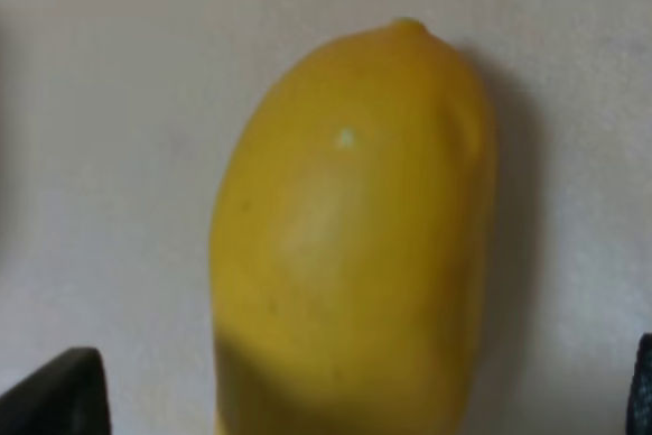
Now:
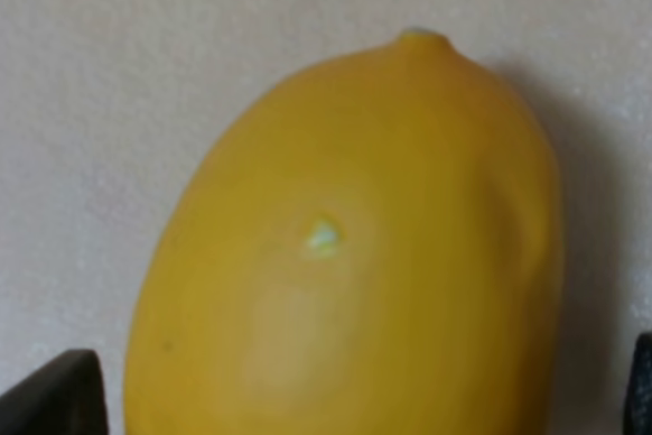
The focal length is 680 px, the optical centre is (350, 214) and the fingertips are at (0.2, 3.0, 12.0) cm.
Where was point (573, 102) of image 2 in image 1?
[508, 74]
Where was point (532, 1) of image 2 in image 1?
[480, 4]
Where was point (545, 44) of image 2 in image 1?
[489, 34]
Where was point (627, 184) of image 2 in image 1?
[545, 130]
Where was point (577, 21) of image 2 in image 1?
[510, 19]
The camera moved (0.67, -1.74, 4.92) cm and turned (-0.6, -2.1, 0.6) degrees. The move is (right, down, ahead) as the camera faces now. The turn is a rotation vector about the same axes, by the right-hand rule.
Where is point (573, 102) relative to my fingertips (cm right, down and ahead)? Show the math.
Same point in image 1: (508, 74)
Lens distortion: small
Corrected for the turn = (508, 74) rotated by (0.6, 2.1, -0.6) degrees = (533, 63)
Disparity in x = 533 − 573 = -40 px
Pixels from centre = 533 − 350 = 183 px
Depth = (focal length × move right − pixels from centre × move ahead) / disparity = (680 × 0.67 − 183 × 4.92) / (-40) = (455.6 − 900.36) / (-40) = -444.76 / (-40) = 11.1 cm
Right of the camera = (x − centre x) × depth / focal length = (573 − 350) × 11.1 / 680 = 3.6 cm
Down from the camera = (y − centre y) × depth / focal length = (102 − 214) × 11.1 / 680 = -1.8 cm
From the fingertips = (right, down, depth) − fingertips = (3.6, -1.8, 11.1) − (0.2, 3.0, 12.0) = (3.4, -4.8, -0.9) cm
Would the fingertips close on that exact spot? no
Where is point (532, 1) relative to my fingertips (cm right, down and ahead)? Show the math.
Same point in image 1: (480, 4)
Lens distortion: small
Corrected for the turn = (480, 4) rotated by (0.6, 2.1, -0.6) degrees = (504, -7)
Disparity in x = 504 − 532 = -28 px
Pixels from centre = 504 − 350 = 154 px
Depth = (focal length × move right − pixels from centre × move ahead) / disparity = (680 × 0.67 − 154 × 4.92) / (-28) = (455.6 − 757.68) / (-28) = -302.08 / (-28) = 10.8 cm
Right of the camera = (x − centre x) × depth / focal length = (532 − 350) × 10.8 / 680 = 2.9 cm
Down from the camera = (y − centre y) × depth / focal length = (1 − 214) × 10.8 / 680 = -3.4 cm
From the fingertips = (right, down, depth) − fingertips = (2.9, -3.4, 10.8) − (0.2, 3.0, 12.0) = (2.7, -6.4, -1.2) cm
Would the fingertips close on that exact spot? no
